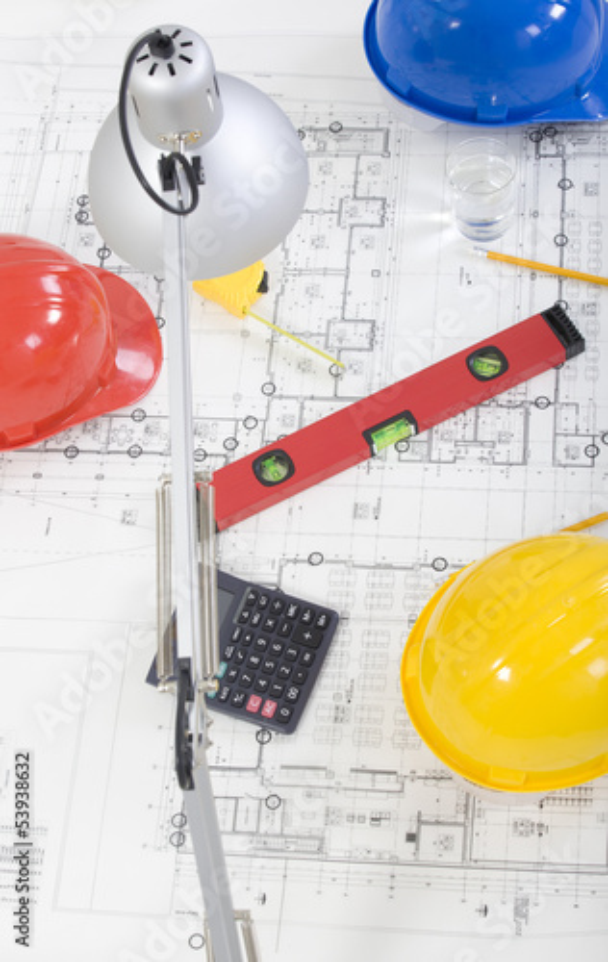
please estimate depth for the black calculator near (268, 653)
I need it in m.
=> 1.63
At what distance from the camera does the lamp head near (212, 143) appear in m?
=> 1.42
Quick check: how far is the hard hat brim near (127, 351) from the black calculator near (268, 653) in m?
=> 0.31
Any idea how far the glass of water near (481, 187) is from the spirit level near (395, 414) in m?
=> 0.24
